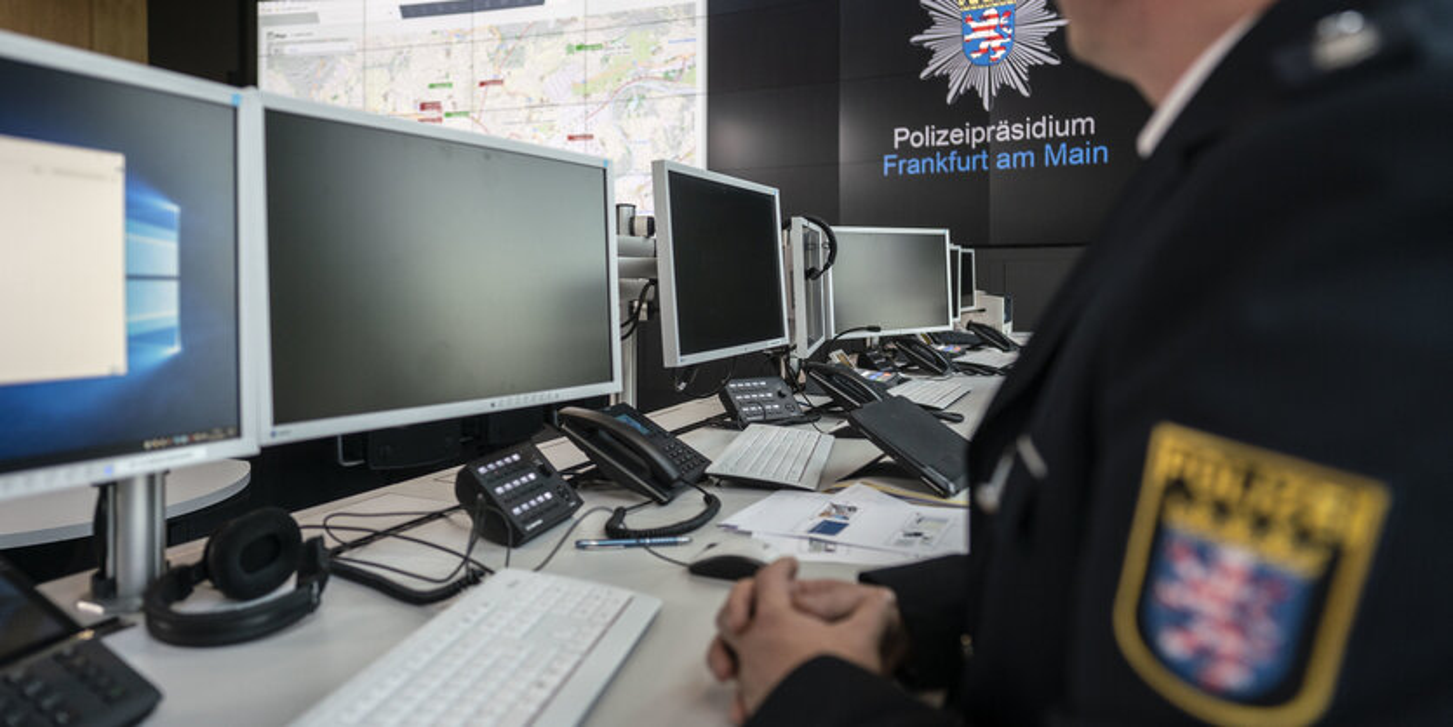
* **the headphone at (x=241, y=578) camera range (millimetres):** 854
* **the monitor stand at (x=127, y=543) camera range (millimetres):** 864
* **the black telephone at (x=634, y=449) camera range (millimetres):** 1270
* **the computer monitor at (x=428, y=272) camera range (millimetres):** 1062
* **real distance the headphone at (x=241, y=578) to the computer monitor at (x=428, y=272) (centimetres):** 38.8
